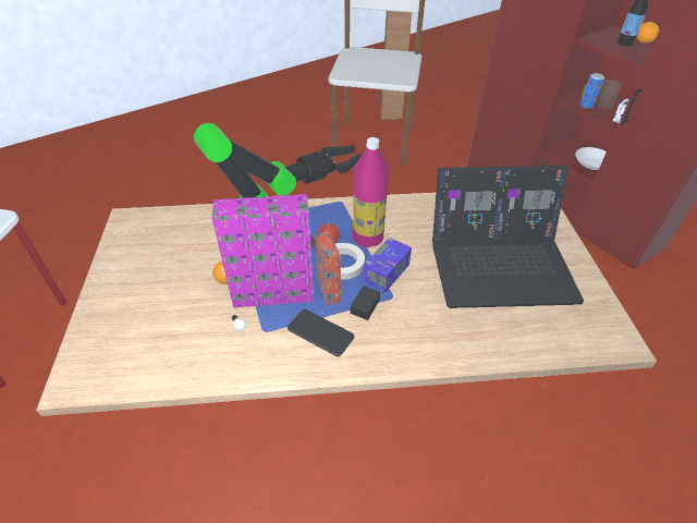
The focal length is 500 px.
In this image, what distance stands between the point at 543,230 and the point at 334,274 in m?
0.626

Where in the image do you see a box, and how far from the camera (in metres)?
(328, 267), 1.146 metres

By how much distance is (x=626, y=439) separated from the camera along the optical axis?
163.7 centimetres

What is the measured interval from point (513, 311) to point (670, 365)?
102.2cm

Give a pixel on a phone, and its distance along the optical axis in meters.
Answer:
(320, 332), 1.171 meters

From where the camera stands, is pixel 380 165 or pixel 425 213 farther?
pixel 425 213

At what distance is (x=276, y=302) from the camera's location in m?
1.234

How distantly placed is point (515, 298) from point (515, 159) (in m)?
1.355

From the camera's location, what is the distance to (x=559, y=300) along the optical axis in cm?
124.5

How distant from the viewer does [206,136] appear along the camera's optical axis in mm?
1074

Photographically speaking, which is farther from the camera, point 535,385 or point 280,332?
point 535,385

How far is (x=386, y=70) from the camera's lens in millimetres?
2528

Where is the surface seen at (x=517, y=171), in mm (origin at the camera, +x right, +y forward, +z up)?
(444, 1308, 235)

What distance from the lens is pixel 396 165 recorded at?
2741mm

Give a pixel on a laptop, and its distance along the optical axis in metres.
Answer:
(501, 236), 1.391 metres

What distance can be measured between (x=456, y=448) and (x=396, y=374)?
66.4 centimetres

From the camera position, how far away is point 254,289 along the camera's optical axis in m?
1.192

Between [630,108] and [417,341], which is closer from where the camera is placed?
[417,341]

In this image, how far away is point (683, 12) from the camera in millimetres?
1641

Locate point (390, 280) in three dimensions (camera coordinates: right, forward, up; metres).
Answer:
(0.106, 1.264, -0.048)
